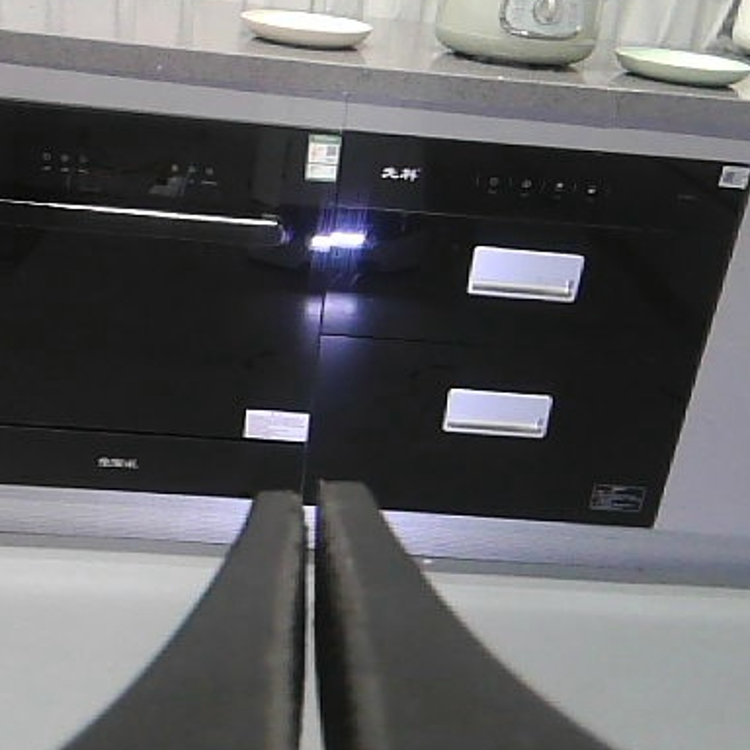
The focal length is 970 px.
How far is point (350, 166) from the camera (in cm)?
134.9
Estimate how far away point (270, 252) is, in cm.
139.2
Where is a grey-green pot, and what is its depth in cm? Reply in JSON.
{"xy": [522, 12], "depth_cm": 134.9}
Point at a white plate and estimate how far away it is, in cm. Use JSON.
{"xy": [305, 24], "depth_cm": 149.9}
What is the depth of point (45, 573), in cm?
151.4
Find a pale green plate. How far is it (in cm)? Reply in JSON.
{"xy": [686, 67], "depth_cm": 136.9}
